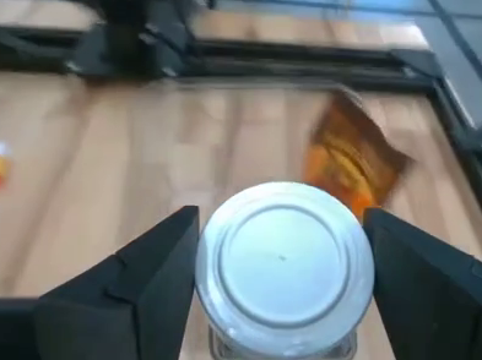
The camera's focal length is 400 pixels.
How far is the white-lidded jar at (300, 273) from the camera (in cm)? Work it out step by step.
Real size ~ 4.2 cm
Edges: (196, 273), (373, 273)
Apparent size = 373 - 196 = 177 px
Depth = focal length * real size / apparent size = 400 * 4.2 / 177 = 9.5 cm
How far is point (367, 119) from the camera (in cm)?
25.5
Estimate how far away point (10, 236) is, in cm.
31.7
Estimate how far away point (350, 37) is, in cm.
56.8
